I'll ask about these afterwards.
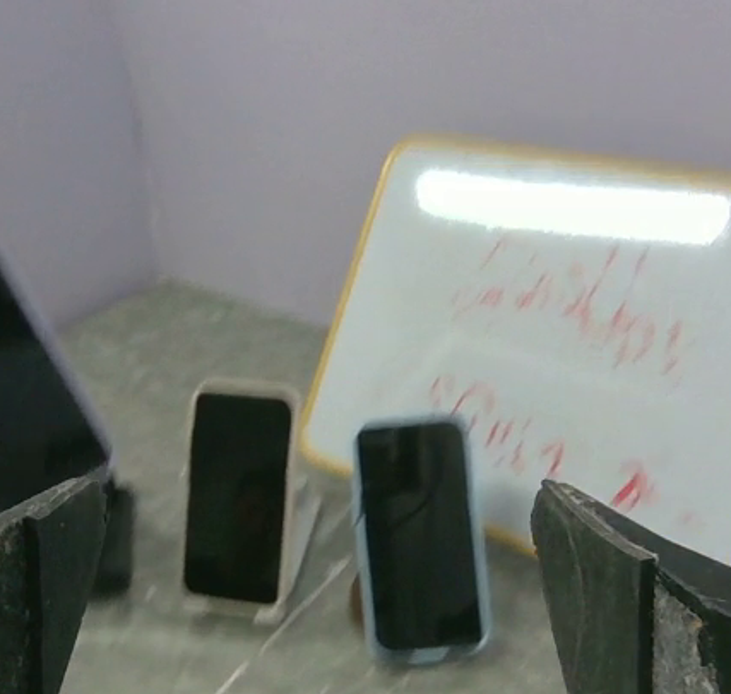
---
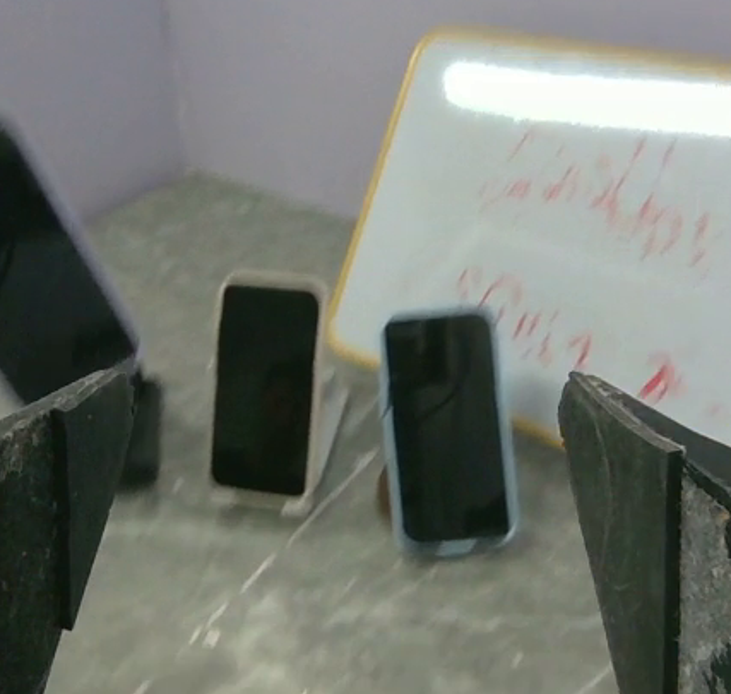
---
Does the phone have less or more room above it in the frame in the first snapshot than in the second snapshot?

More.

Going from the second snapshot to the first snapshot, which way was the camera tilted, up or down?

Up.

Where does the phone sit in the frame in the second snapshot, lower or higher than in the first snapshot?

Higher.

